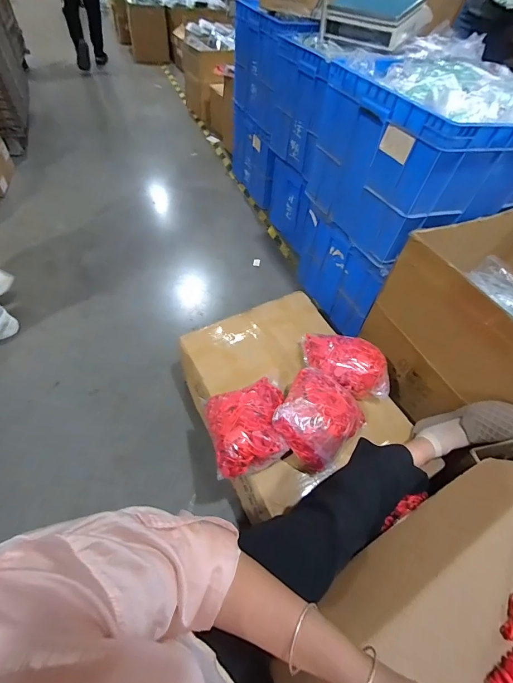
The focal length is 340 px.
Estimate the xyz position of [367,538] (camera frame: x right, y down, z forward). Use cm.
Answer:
(20.4, 36.4, 62.1)

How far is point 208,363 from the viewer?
984mm

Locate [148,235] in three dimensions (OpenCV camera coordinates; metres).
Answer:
(-0.600, -0.591, 1.871)

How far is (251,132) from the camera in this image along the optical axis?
68.96 inches

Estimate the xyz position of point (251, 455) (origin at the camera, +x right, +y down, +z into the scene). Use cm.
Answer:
(-1.1, 24.6, 72.3)

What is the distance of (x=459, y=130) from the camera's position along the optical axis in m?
0.74

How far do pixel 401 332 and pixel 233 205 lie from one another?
131.4 cm

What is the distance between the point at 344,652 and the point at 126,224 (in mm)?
1950

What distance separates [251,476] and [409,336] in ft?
2.08

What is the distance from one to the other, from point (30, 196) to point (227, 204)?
1.06 m

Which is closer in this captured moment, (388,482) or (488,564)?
(488,564)

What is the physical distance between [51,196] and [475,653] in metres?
2.36

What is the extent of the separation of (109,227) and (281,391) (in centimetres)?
140.5

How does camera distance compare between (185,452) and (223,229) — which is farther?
(223,229)

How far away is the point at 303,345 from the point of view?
0.95m

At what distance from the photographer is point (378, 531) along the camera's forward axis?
641 mm

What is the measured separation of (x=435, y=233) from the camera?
3.033ft

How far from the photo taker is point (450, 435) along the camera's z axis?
2.638ft

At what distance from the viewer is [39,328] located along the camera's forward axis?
123.6 centimetres

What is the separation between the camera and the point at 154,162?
2435 mm

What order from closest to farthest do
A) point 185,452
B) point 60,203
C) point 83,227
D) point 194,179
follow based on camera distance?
point 185,452 → point 83,227 → point 60,203 → point 194,179

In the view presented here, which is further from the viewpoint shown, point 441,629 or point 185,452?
point 185,452

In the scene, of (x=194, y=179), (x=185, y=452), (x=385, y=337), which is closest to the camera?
(x=185, y=452)
